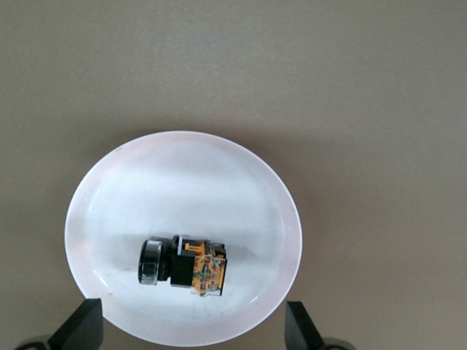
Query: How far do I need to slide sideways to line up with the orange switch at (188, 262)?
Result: Left 1.0 centimetres
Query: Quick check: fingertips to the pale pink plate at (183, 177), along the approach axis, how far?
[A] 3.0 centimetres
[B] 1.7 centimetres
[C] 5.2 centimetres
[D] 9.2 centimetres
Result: D
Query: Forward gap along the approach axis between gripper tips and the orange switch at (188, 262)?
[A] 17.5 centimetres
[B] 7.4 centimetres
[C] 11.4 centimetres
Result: B
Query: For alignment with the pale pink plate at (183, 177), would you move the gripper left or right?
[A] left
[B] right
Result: A
